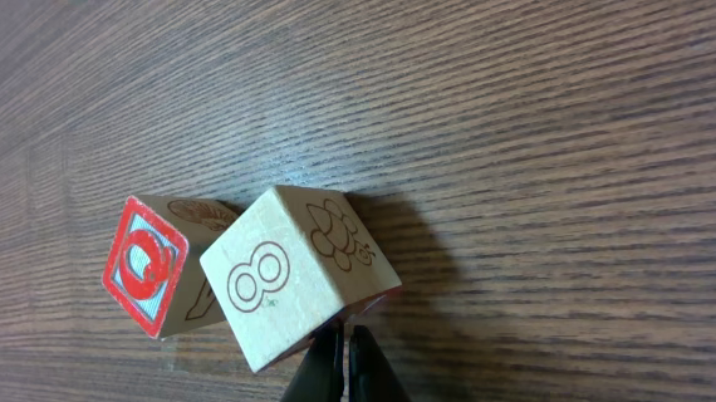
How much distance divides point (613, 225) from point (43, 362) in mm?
236

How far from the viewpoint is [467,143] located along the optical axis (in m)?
0.10

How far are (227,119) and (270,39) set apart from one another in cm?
3.0

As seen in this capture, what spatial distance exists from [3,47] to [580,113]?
0.29m

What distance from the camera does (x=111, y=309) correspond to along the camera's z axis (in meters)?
0.16

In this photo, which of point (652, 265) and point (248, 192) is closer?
point (652, 265)

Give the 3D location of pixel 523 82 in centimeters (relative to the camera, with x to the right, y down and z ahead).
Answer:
(3.7, -2.7, 9.2)

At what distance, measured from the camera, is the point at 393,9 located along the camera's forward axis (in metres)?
0.11

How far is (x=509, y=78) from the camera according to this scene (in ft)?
0.31

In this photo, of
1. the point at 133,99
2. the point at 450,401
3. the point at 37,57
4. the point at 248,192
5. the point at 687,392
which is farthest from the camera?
the point at 37,57

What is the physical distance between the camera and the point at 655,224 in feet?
0.26

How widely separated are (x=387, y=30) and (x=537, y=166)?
0.05 m

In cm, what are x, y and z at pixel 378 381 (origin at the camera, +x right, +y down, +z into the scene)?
(0.3, 2.9, 6.6)

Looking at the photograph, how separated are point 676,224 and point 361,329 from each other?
0.213 ft

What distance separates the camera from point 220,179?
0.14 meters

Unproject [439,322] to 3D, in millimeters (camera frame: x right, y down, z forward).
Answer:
(19, 29, 99)

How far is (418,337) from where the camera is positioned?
0.333ft

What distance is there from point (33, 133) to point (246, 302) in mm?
192

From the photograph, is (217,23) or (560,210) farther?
(217,23)

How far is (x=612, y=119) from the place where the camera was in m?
0.08

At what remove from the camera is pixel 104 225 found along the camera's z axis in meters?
0.17

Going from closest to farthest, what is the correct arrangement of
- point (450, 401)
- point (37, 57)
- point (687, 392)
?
point (687, 392) → point (450, 401) → point (37, 57)

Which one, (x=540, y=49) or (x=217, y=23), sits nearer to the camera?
(x=540, y=49)
